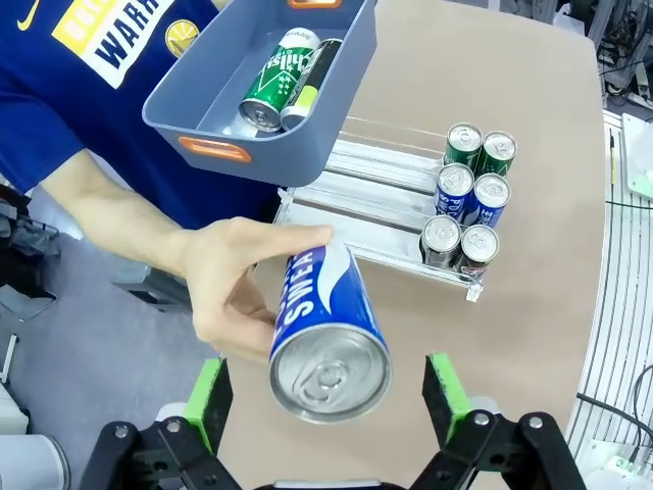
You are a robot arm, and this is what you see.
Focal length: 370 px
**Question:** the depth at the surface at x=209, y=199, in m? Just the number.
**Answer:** 0.619

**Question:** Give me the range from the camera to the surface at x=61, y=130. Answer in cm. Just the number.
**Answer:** 34.6

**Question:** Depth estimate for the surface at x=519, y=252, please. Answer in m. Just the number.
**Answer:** 0.563

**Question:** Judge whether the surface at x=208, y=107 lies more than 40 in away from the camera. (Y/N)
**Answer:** N

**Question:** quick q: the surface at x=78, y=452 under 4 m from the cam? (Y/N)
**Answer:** Y

